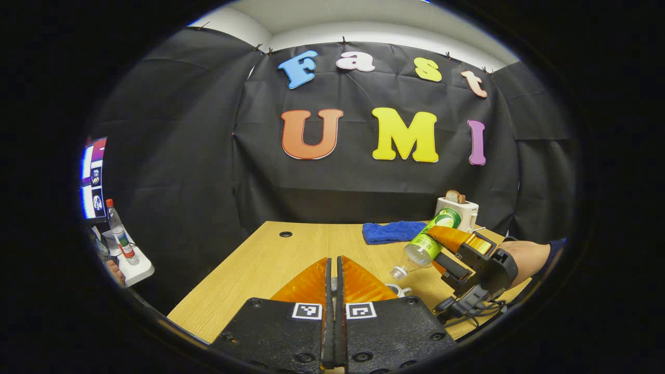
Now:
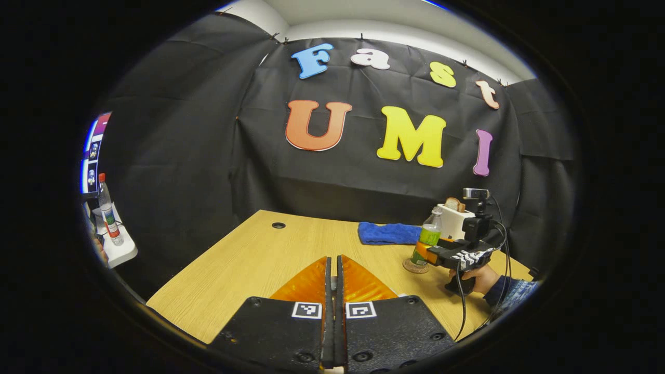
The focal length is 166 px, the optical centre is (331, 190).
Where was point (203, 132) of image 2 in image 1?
[202, 150]
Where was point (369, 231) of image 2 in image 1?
[373, 232]
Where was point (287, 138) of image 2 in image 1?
[284, 149]
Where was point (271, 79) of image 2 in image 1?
[262, 92]
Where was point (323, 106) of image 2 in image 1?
[315, 114]
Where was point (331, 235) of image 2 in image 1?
[337, 238]
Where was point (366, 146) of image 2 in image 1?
[361, 149]
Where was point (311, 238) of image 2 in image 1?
[319, 243]
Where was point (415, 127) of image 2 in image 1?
[407, 125]
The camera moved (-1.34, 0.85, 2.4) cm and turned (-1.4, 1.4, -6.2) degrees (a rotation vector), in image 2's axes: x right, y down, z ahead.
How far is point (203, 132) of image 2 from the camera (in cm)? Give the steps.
In image 1: (202, 150)
Lens distortion: too large to triangulate
Estimated depth ≈ 53.9 cm
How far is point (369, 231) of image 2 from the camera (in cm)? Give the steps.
In image 1: (373, 232)
Lens distortion: too large to triangulate
Estimated depth ≈ 59.1 cm
